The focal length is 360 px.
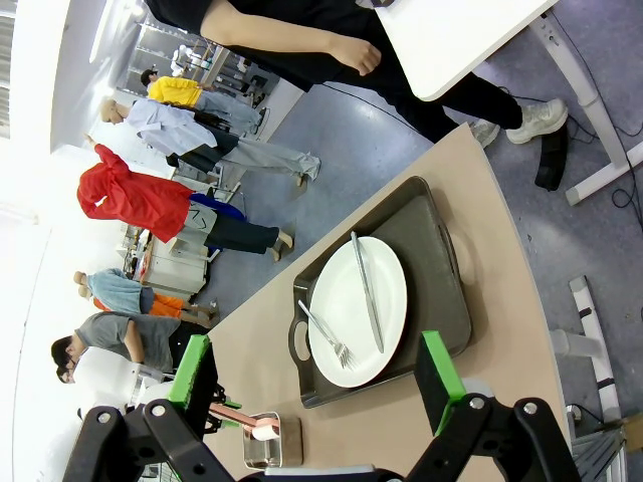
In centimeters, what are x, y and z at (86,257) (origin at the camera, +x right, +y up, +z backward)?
(-347.0, -14.1, -463.0)

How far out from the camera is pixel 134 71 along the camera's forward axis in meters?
4.88

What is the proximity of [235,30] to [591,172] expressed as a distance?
1.25 meters

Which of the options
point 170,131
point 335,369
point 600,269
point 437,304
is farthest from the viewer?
point 170,131

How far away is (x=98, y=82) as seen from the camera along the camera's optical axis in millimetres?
4318

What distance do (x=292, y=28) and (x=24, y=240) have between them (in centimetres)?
548.4

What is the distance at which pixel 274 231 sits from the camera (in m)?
2.76

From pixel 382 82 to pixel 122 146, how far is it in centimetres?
475.9

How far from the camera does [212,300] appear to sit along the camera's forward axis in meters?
4.15

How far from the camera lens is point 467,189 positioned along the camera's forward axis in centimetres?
50.4

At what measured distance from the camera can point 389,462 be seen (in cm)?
47.7

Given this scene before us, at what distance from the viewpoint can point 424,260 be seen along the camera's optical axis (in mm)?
534

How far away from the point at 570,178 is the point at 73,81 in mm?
5219

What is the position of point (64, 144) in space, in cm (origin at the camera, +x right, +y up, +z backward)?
(-381.6, 154.2, -432.5)

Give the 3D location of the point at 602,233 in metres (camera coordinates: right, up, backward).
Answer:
(0.958, 0.050, -0.990)

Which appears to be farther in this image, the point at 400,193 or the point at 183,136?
the point at 183,136

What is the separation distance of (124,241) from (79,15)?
336.6 centimetres

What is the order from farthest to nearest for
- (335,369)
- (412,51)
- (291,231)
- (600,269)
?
(291,231), (600,269), (412,51), (335,369)

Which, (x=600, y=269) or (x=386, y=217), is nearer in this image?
(x=386, y=217)

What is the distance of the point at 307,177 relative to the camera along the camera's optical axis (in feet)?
9.21

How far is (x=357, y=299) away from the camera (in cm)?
62.7

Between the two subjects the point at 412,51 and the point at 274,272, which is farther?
the point at 274,272

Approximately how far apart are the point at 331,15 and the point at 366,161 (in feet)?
4.40
